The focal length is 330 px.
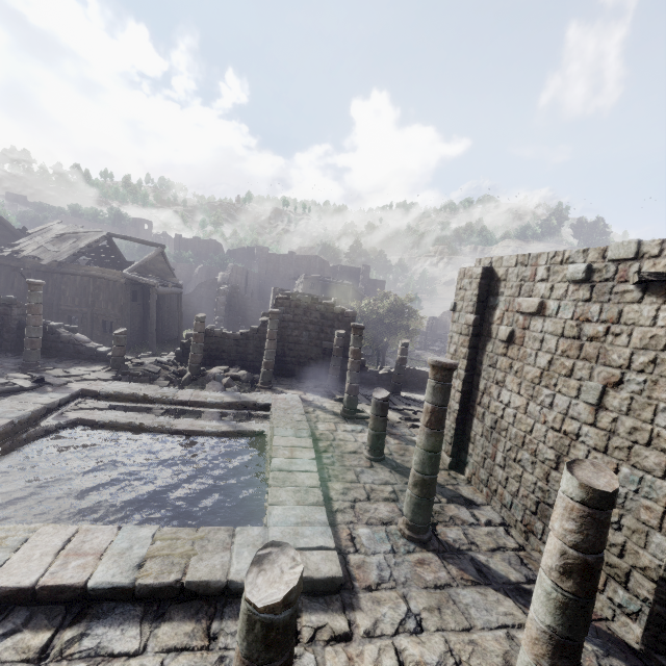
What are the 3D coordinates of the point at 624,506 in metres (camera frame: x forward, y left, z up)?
(5.95, -5.21, -3.10)

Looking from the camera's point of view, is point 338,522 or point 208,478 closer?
point 338,522

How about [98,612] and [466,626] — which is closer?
[98,612]

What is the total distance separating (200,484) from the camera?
8.52 meters

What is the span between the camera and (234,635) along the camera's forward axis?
469 cm

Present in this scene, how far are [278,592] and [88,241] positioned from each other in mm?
31635

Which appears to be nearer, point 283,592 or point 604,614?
point 283,592

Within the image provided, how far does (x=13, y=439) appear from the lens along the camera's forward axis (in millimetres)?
9195

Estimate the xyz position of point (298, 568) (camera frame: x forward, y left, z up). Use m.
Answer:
(3.25, 0.34, -2.30)

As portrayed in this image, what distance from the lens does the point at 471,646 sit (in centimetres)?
502

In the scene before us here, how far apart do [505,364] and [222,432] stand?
9395 millimetres

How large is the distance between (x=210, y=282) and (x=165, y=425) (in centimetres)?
3171

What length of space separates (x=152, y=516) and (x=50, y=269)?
25.2 meters

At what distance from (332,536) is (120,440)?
750cm

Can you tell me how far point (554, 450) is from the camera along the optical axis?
7.45 metres

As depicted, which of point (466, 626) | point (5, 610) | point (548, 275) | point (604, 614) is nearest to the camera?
point (5, 610)

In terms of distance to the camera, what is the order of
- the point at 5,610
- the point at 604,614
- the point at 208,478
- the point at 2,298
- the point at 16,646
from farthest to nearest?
the point at 2,298 > the point at 208,478 > the point at 604,614 > the point at 5,610 > the point at 16,646

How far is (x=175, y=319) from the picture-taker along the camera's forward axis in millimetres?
32969

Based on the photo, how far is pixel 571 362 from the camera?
7.29 meters

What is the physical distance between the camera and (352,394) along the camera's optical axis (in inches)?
547

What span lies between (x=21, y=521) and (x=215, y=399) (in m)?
7.28

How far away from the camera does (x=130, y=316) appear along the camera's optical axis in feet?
82.9

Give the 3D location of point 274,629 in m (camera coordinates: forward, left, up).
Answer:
(3.01, 0.53, -2.68)
